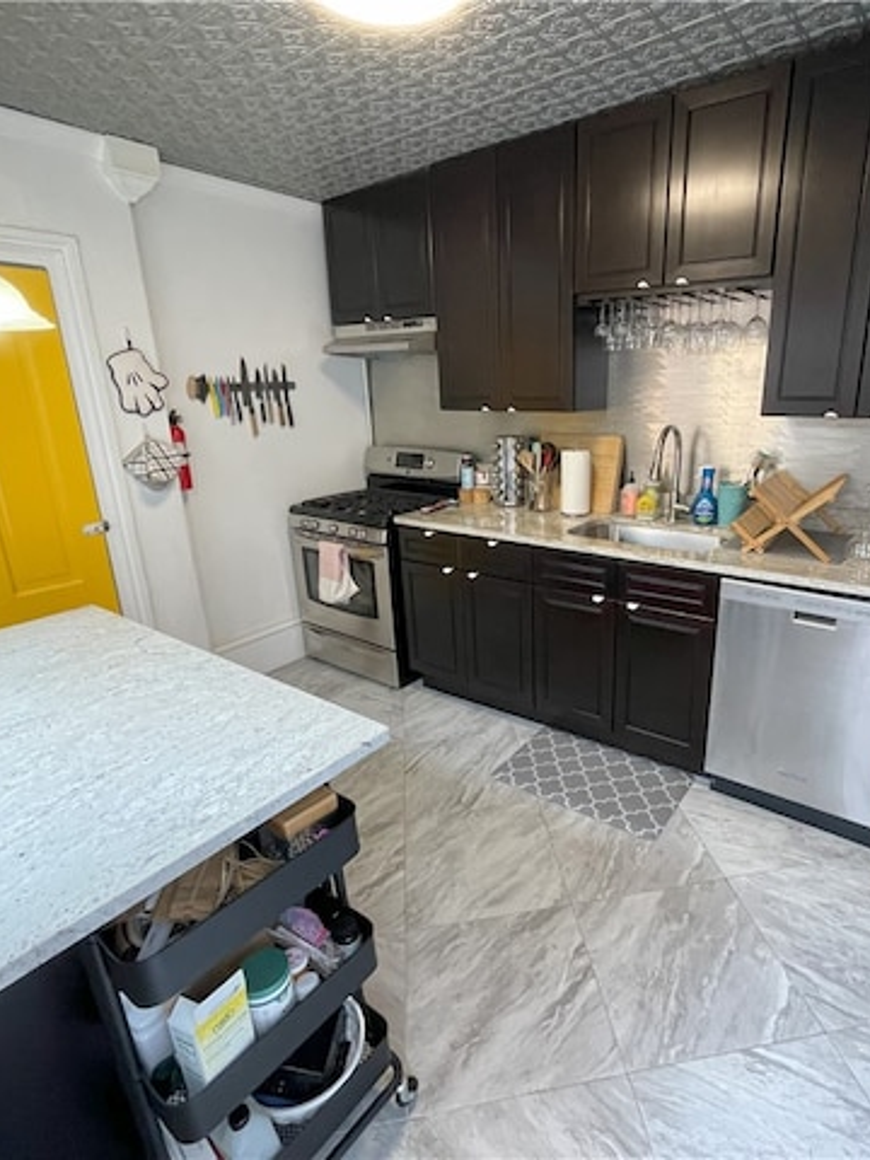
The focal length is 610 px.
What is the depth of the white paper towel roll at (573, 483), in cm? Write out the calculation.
Edges: (575, 448), (575, 517)
Real size ~ 32.4 cm
Size in pixels = 517 - 448 = 69 px
Depth = focal length * real size / size in pixels = 610 * 32.4 / 69 = 286.4 cm
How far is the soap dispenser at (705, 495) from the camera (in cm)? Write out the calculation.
Edges: (704, 465), (704, 526)
Real size ~ 26.3 cm
Size in pixels = 526 - 465 = 61 px
Depth = focal length * real size / size in pixels = 610 * 26.3 / 61 = 263.0 cm
